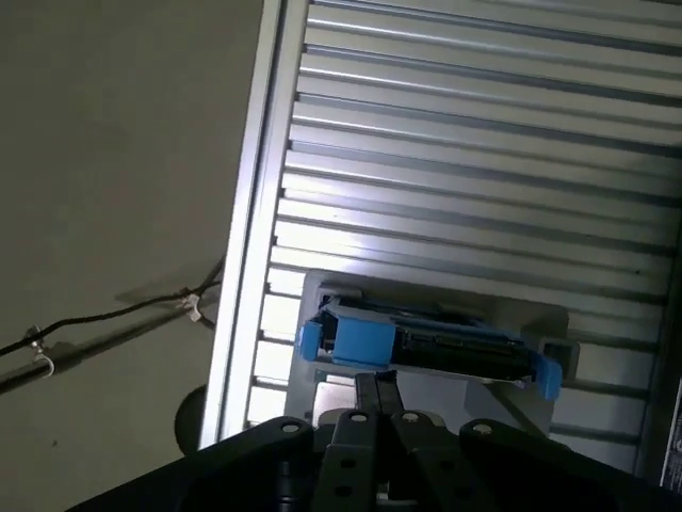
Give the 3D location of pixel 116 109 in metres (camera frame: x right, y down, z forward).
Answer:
(-0.634, -0.432, 1.184)

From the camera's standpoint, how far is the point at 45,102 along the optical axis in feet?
3.953

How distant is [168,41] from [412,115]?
111.1 centimetres

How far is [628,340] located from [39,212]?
4.621 feet

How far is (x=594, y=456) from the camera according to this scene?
1.113 feet

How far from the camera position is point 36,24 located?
1214 millimetres

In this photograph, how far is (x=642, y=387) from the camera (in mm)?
339

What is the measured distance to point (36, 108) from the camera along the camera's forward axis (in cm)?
120.7

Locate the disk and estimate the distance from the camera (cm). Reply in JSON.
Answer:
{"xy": [426, 344], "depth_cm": 20.3}

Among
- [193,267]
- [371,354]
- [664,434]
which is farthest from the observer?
[193,267]

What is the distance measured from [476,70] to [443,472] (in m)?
0.335

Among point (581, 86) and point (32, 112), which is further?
point (32, 112)

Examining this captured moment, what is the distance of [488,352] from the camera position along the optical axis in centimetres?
20.3

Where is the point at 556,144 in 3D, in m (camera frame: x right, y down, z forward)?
(0.176, -0.095, 0.341)

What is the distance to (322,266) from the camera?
346 millimetres

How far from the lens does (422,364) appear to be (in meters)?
0.202

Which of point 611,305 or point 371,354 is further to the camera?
point 611,305

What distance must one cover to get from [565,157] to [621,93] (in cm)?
7.0
